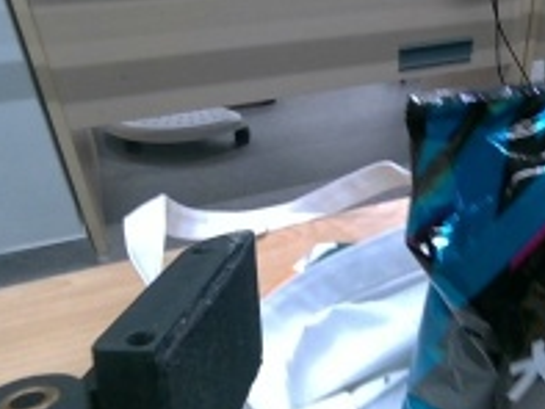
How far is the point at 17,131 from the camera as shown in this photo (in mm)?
1346

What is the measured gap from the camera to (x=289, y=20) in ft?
4.596

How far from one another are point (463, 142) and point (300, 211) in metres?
0.335

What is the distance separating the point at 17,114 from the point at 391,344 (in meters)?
1.181

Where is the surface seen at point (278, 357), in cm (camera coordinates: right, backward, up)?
(0.3, -29.0, -7.4)

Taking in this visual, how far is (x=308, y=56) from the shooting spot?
1455mm

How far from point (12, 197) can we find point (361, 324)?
1.238 meters

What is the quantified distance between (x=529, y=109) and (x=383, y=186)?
11.46 inches

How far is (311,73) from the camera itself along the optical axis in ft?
4.849

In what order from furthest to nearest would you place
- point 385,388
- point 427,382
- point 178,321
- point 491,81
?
point 491,81
point 385,388
point 427,382
point 178,321

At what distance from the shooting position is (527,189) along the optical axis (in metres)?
0.168

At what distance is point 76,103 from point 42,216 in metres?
0.269

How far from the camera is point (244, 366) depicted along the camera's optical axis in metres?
0.095

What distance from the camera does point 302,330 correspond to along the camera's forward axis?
1.013 ft

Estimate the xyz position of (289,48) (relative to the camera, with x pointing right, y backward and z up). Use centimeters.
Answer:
(4.5, -143.4, 36.2)

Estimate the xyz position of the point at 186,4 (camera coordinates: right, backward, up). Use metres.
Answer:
(-0.169, -1.335, 0.418)

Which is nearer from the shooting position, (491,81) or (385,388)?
(385,388)

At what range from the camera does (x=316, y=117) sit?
7.043 feet

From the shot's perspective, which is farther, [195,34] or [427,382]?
[195,34]

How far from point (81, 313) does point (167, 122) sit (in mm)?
1548

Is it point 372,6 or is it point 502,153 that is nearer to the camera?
point 502,153

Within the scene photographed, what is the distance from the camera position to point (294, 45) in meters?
1.433

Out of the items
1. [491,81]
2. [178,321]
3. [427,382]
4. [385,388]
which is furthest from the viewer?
[491,81]
